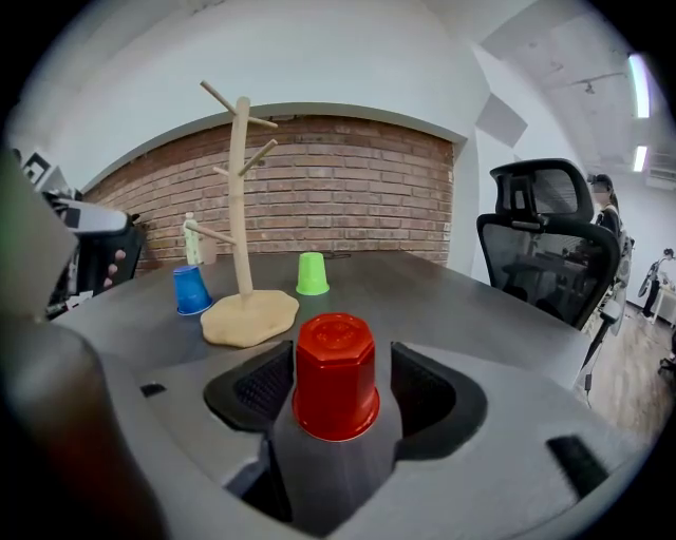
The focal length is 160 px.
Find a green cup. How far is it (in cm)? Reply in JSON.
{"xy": [313, 284], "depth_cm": 32.1}
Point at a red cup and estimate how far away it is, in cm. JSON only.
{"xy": [336, 402], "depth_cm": 7.4}
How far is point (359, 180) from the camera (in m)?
0.723
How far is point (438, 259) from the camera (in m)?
0.882
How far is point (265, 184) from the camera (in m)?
0.673
